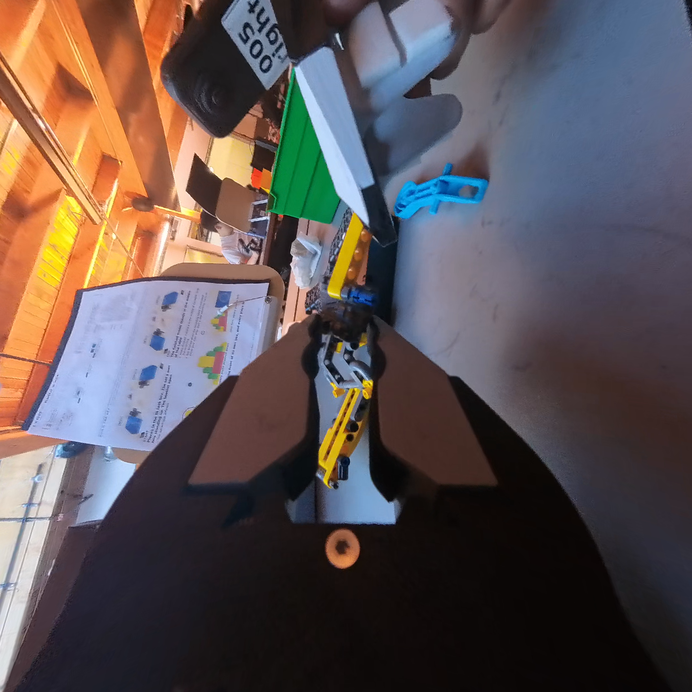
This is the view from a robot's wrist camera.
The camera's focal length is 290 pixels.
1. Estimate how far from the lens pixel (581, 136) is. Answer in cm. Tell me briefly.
Depth: 11.2 centimetres.
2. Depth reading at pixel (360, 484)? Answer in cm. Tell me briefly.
Somewhere near 22.6 centimetres.
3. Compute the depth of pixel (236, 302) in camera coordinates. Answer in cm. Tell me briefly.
Roughly 49.0 centimetres from the viewpoint.
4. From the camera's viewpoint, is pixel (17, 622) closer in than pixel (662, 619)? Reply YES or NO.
NO.
